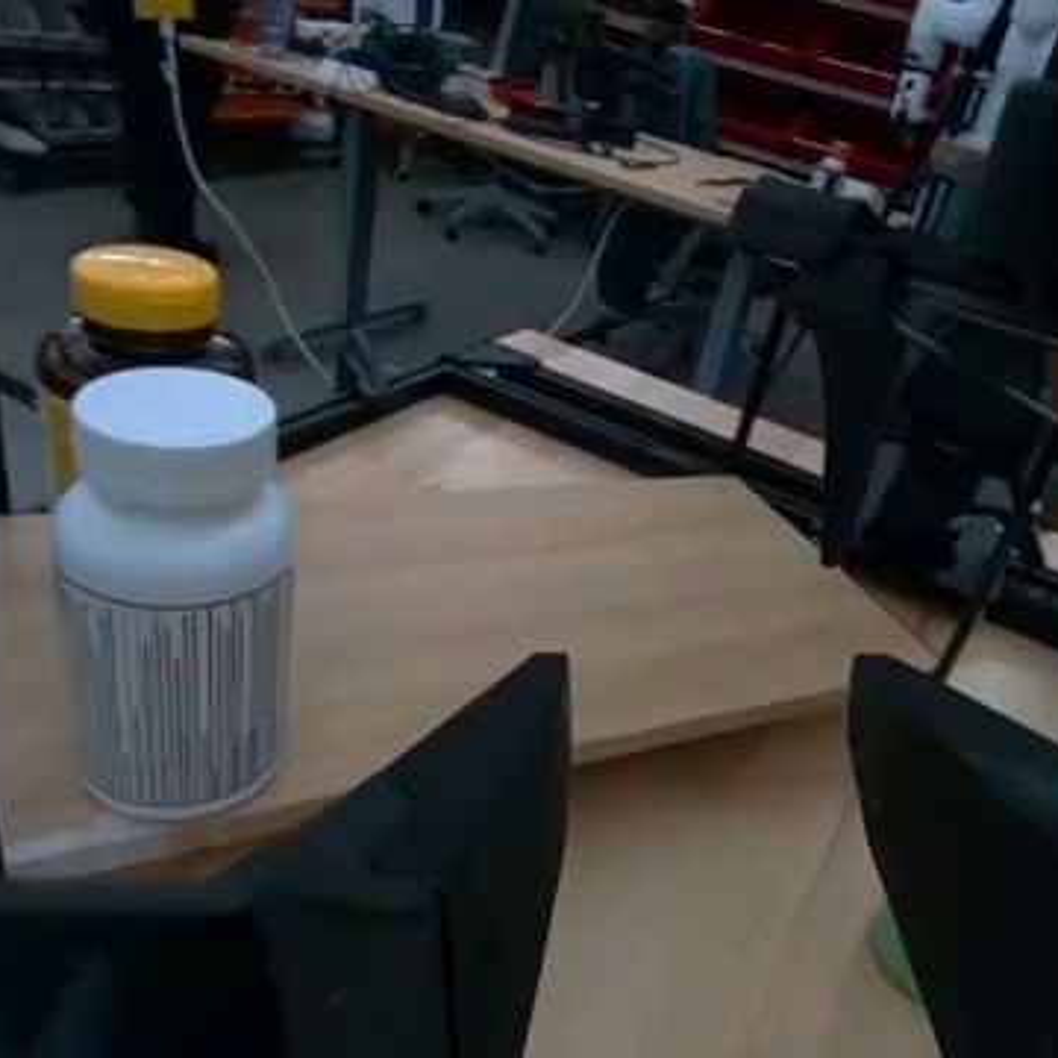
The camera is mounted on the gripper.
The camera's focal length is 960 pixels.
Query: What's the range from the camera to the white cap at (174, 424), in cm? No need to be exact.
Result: approx. 25 centimeters
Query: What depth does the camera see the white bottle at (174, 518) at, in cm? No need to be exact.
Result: approx. 25 centimeters
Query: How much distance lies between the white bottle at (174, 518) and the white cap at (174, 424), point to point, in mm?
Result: approx. 25 millimeters
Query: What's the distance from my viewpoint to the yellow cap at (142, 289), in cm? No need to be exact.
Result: approx. 31 centimeters
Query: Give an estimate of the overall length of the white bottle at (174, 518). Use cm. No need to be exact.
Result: approx. 14 centimeters
